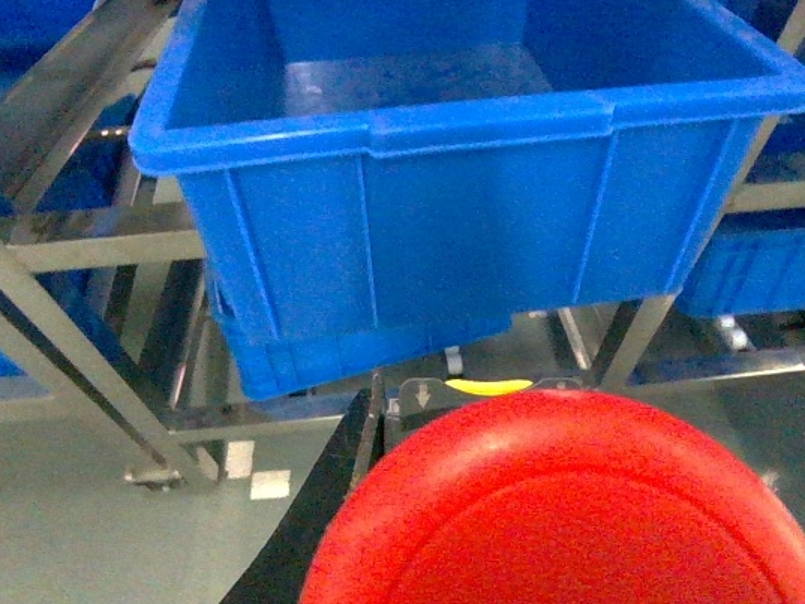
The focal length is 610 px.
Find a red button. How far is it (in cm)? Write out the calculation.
Location: (568, 519)
Edges: (342, 505), (784, 505)
Size in the image = 784 - 342 = 442 px
Actual size ≈ 4.7 cm
Depth = focal length × actual size / size in the image = 610 × 4.7 / 442 = 6.5 cm
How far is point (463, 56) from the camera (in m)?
0.740
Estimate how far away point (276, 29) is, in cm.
71.9
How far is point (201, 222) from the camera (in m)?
0.333
